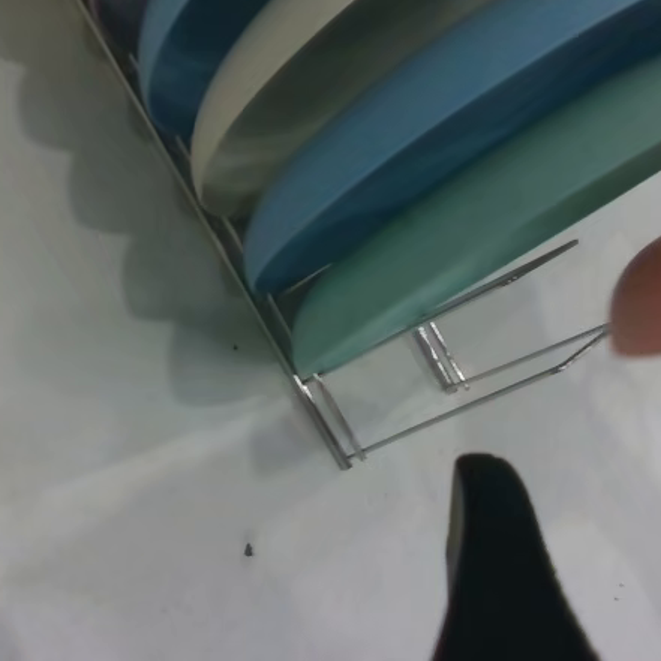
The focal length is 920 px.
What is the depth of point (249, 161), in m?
0.328
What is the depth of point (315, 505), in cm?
36.5
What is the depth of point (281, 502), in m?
0.355
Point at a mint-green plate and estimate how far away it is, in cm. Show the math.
Pixel: (655, 113)
Opposite edges: (496, 150), (549, 235)
Apparent size = sqrt((549 - 496)**2 + (235 - 150)**2) = 100 px
Physical size ~ 2.8 cm
Depth = focal length * physical size / apparent size = 920 * 2.8 / 100 = 25.8 cm
